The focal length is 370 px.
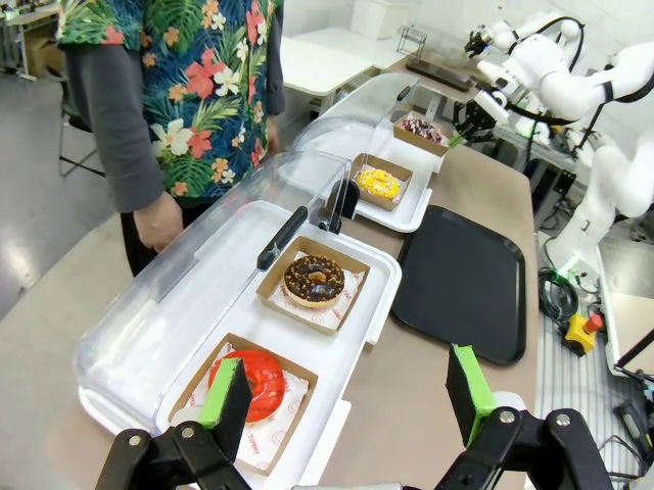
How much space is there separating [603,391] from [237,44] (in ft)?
3.563

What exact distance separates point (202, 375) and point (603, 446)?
831mm

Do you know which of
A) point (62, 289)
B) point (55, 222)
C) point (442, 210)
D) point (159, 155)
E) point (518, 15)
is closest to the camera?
point (159, 155)

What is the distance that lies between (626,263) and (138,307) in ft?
4.323

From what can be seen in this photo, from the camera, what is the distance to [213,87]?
0.515m

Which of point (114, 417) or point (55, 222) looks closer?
point (114, 417)

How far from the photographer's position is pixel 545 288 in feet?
2.976

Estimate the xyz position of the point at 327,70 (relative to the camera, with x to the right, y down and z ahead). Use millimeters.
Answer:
(-28, -769, 1330)

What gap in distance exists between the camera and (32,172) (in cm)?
190.9

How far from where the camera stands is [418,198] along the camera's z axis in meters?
0.802

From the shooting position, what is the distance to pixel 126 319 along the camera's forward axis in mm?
430

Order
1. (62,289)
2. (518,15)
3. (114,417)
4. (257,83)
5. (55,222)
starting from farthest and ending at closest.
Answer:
(518,15), (55,222), (62,289), (257,83), (114,417)

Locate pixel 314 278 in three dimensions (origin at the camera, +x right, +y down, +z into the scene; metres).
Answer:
(-0.031, 0.021, 0.561)

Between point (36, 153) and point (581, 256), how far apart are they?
3289 mm

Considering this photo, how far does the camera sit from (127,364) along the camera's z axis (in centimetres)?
41.6

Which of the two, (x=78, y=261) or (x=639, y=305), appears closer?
(x=639, y=305)

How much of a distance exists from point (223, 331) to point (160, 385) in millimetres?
117

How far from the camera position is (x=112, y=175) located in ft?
1.442

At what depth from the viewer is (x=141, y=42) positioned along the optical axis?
40.3cm

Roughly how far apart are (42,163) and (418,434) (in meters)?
2.852

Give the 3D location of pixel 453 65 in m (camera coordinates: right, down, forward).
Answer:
(0.606, -1.014, 1.631)

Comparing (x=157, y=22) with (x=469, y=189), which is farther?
(x=469, y=189)

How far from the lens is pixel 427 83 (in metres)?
1.434
